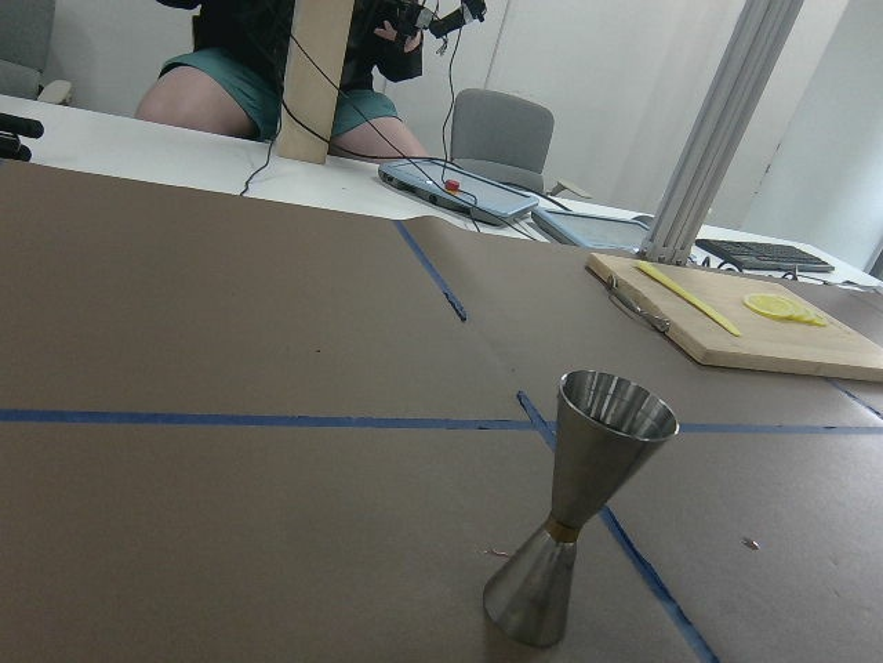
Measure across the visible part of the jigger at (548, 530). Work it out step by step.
True size ≈ 12.4 cm
Edge pixels: (496, 624), (631, 383)
Size in pixels = sqrt((631 - 496)^2 + (624 - 383)^2) = 276 px
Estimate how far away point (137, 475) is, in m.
0.309
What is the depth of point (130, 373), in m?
0.377
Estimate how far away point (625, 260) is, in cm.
80.9
